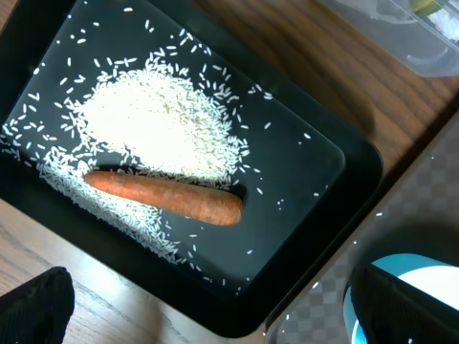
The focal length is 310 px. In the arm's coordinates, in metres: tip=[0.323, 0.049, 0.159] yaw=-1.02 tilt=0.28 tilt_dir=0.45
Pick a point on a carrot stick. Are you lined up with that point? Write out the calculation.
Carrot stick: at (210, 205)
Spot straight below the gripper: (203, 177)
Gap right in the picture ≈ 0.006 m
Gap up in the picture ≈ -0.019 m
Picture right, in the arm's axes = (cos(yaw), sin(yaw)) = (cos(-1.02), sin(-1.02)) = (0.523, -0.852)
Picture up, in the arm's axes = (-sin(yaw), cos(yaw)) = (0.852, 0.523)
Move = gap right × picture right + gap up × picture up = 0.006 × (0.523, -0.852) + (-0.019) × (0.852, 0.523) = (-0.013, -0.015) m
Target = tip + move = (0.323, 0.049) + (-0.013, -0.015) = (0.310, 0.034) m
Distance to move = √((-0.013)² + (-0.015)²) = 0.01985 m
Lined up (within 0.02 m)? 0.01985 < 0.02, so yes
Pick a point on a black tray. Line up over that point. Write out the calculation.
Black tray: at (327, 165)
Spot straight below the gripper: (203, 177)
Gap right in the picture ≈ 0.103 m
Gap up in the picture ≈ 0.011 m
Picture right, in the arm's axes = (cos(yaw), sin(yaw)) = (cos(-1.02), sin(-1.02)) = (0.523, -0.852)
Picture up, in the arm's axes = (-sin(yaw), cos(yaw)) = (0.852, 0.523)
Move = gap right × picture right + gap up × picture up = 0.103 × (0.523, -0.852) + 0.011 × (0.852, 0.523) = (0.063, -0.082) m
Target = tip + move = (0.323, 0.049) + (0.063, -0.082) = (0.386, -0.033) m
Distance to move = √(0.063² + (-0.082)²) = 0.103 m
Already lined up (within 0.02 m)? 0.103 ≥ 0.02, so no
